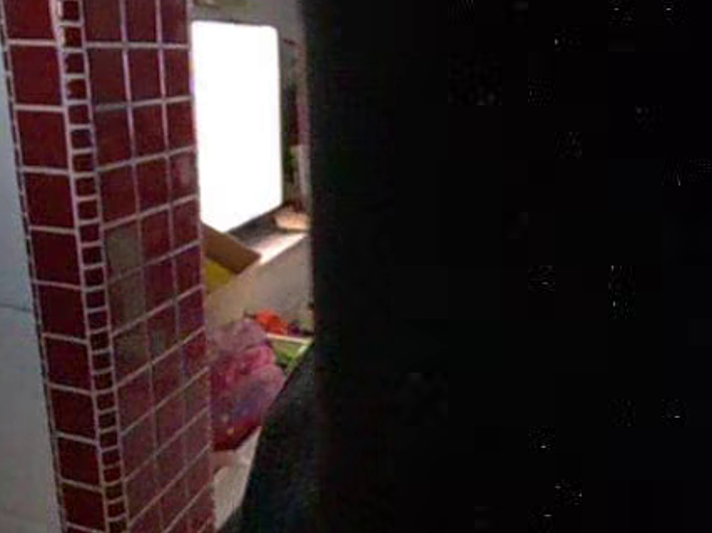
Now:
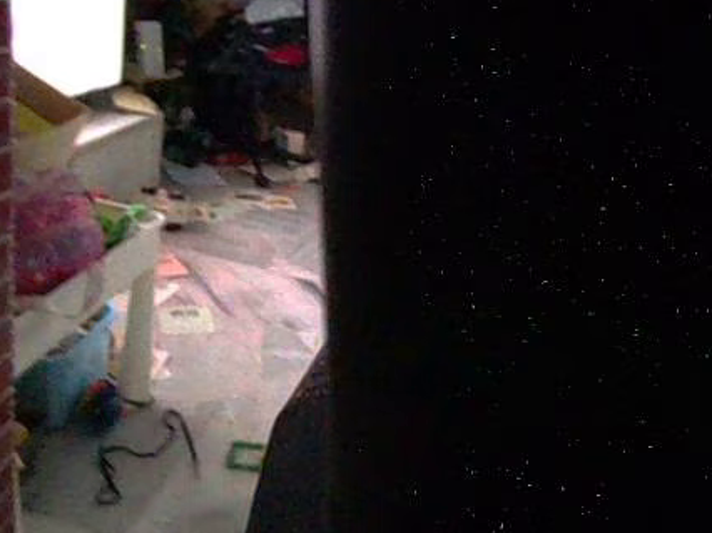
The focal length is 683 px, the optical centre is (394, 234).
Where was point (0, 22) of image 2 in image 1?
[192, 219]
